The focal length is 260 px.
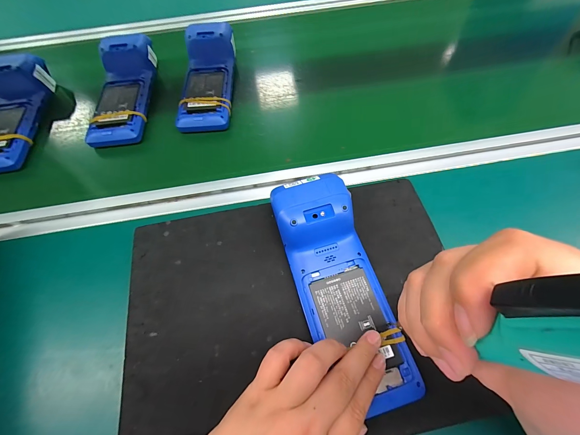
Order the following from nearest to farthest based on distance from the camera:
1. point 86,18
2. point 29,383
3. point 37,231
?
point 29,383 → point 37,231 → point 86,18

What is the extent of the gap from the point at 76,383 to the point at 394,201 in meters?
0.393

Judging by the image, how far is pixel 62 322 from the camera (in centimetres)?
28.1

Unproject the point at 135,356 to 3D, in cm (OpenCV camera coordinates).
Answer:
(-15.1, 13.6, 25.2)

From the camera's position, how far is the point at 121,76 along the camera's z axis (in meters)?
0.451

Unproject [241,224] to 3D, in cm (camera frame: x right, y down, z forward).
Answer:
(-5.8, 0.8, 31.0)

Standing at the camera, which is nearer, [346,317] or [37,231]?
[346,317]

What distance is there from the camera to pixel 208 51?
0.449 metres

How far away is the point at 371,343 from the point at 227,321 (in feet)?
0.464

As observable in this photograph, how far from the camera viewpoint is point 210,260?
29.4 centimetres

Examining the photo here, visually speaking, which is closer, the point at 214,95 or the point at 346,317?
the point at 346,317

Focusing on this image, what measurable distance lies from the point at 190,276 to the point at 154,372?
92 mm

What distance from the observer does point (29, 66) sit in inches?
17.32

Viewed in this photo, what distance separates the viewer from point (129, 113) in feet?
1.327

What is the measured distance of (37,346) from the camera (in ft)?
0.893

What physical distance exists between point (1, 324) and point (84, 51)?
64.9cm

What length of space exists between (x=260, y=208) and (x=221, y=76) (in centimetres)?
26.9

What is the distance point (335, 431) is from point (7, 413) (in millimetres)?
305

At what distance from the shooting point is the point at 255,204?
32.5 cm

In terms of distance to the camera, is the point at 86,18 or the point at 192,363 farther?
the point at 86,18

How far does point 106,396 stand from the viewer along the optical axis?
24.5 cm

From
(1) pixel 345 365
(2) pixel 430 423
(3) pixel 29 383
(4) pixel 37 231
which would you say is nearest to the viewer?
(1) pixel 345 365

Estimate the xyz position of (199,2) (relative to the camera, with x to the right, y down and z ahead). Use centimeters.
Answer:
(-38.7, -92.1, 110.6)
